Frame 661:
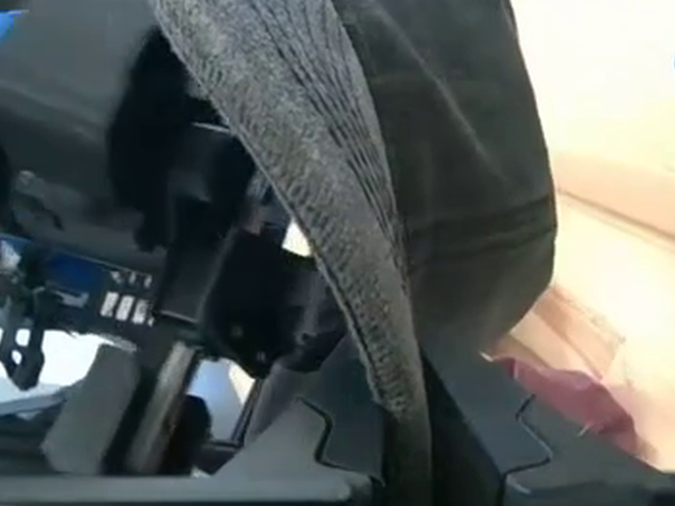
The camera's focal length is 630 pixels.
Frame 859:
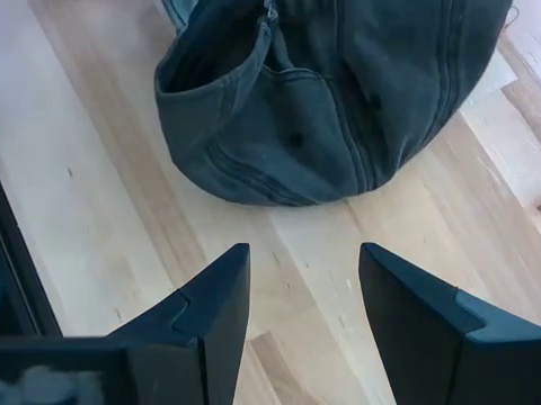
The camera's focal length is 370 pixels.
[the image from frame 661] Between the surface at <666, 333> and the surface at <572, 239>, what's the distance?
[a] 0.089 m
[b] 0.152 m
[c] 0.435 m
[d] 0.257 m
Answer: [a] 0.089 m
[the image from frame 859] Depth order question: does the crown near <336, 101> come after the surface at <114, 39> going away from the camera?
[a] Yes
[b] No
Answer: [b] No
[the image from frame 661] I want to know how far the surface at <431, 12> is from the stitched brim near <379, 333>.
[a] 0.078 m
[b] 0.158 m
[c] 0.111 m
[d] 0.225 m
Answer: [a] 0.078 m
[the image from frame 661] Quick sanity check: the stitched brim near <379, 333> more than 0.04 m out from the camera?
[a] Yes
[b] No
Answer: [a] Yes
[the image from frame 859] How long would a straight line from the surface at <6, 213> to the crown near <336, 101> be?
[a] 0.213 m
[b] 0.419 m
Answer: [a] 0.213 m
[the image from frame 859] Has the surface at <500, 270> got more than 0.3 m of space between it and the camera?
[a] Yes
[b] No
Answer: [b] No
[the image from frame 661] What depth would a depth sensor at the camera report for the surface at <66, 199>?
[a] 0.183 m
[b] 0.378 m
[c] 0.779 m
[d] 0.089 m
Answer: [a] 0.183 m
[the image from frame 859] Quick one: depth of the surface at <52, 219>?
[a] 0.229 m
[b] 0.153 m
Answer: [a] 0.229 m
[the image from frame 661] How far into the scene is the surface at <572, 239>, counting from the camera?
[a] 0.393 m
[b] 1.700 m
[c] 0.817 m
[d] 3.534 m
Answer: [a] 0.393 m
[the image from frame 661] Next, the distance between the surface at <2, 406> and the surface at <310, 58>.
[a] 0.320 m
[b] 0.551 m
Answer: [b] 0.551 m
